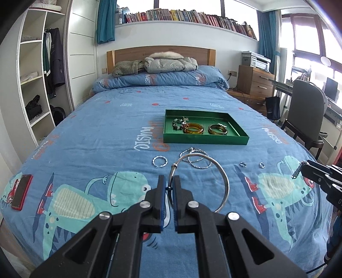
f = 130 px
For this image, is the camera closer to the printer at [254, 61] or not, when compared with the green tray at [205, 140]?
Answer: nope
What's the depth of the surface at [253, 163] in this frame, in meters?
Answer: roughly 0.337 meters
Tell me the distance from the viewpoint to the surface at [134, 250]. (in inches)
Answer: roughly 1.5 inches
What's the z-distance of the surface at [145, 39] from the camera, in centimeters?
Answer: roughly 141.0 centimeters
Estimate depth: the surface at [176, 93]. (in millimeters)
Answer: roughly 1005 millimeters
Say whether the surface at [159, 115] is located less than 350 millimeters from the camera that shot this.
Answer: nope
